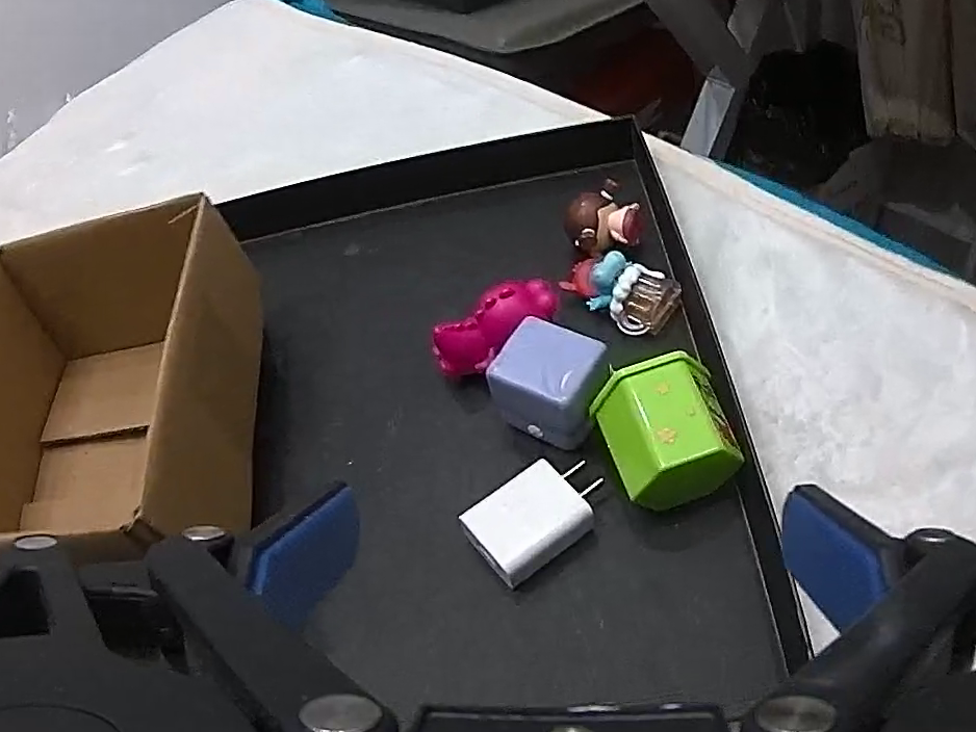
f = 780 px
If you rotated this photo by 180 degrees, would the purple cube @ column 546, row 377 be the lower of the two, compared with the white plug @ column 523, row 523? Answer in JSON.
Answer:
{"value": "yes"}
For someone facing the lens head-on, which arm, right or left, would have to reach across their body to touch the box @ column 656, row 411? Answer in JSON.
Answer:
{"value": "right"}
